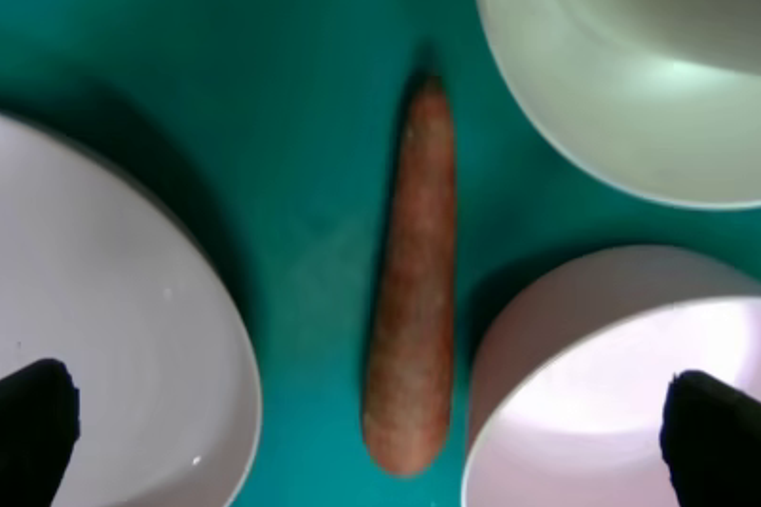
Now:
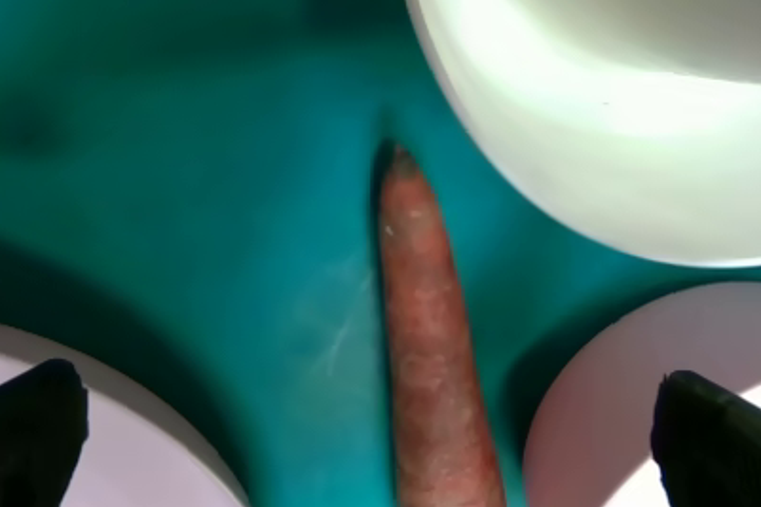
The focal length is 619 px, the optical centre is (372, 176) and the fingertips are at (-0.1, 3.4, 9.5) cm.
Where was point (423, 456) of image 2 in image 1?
[396, 326]
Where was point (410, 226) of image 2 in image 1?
[428, 135]
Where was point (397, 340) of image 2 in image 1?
[395, 230]
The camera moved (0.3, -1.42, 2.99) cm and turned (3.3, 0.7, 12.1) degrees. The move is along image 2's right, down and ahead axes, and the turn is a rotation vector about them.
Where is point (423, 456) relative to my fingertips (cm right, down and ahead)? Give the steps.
Match in image 1: (396, 326)
Lens distortion: small
With the camera's turn undone = (396, 326) rotated by (-3.3, -0.7, -12.1) degrees = (424, 356)
Shift in y = 356 - 456 = -100 px
Pixels from centre = 356 - 176 = 180 px
Depth = (focal length × move down - pixels from centre × move ahead) / shift = (619 × (-1.42) - 180 × 2.99) / (-100) = (-878.98 - 538.2) / (-100) = -1417.18 / (-100) = 14.2 cm
Right of the camera = (x - centre x) × depth / focal length = (423 - 372) × 14.2 / 619 = 1.2 cm
Down from the camera = (y - centre y) × depth / focal length = (456 - 176) × 14.2 / 619 = 6.4 cm
Offset = (right, down, depth) - fingertips = (1.2, 6.4, 14.2) - (-0.1, 3.4, 9.5) = (1.3, 3.0, 4.7) cm
If I closed now, would that point be between the fingertips? no
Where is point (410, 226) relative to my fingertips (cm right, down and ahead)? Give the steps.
Match in image 1: (428, 135)
Lens distortion: small
With the camera's turn undone = (428, 135) rotated by (-3.3, -0.7, -12.1) degrees = (414, 160)
Shift in y = 160 - 226 = -66 px
Pixels from centre = 160 - 176 = -16 px
Depth = (focal length × move down - pixels from centre × move ahead) / shift = (619 × (-1.42) - (-16) × 2.99) / (-66) = (-878.98 - (-47.84)) / (-66) = -831.14 / (-66) = 12.6 cm
Right of the camera = (x - centre x) × depth / focal length = (410 - 372) × 12.6 / 619 = 0.8 cm
Down from the camera = (y - centre y) × depth / focal length = (226 - 176) × 12.6 / 619 = 1.0 cm
Offset = (right, down, depth) - fingertips = (0.8, 1.0, 12.6) - (-0.1, 3.4, 9.5) = (0.9, -2.4, 3.1) cm
If I closed now, would that point be between the fingertips? no
